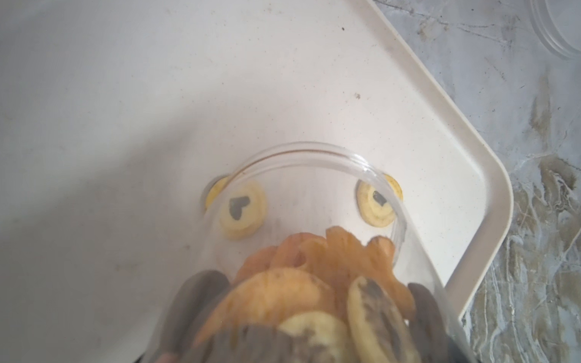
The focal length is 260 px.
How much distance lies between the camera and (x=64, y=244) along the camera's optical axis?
115 millimetres

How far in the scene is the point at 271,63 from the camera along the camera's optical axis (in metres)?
0.143

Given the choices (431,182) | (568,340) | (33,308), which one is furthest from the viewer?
(568,340)

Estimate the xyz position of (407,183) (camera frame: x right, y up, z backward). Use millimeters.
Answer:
(75, -2, -158)

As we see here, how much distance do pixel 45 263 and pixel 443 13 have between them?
0.269 meters

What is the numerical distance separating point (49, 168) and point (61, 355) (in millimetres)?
73

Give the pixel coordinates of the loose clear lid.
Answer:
[572,2]

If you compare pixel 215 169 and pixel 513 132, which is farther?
pixel 513 132

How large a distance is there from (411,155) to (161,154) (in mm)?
144

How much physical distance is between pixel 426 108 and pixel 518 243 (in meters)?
0.123

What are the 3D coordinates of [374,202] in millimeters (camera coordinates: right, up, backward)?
(51, -12, -149)

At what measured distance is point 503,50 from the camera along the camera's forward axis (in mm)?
193

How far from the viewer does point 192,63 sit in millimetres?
134

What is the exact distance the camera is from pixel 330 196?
0.468 feet

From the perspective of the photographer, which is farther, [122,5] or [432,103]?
[432,103]

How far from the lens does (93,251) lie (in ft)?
0.385

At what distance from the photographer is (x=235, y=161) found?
134 millimetres

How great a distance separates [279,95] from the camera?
0.143 meters
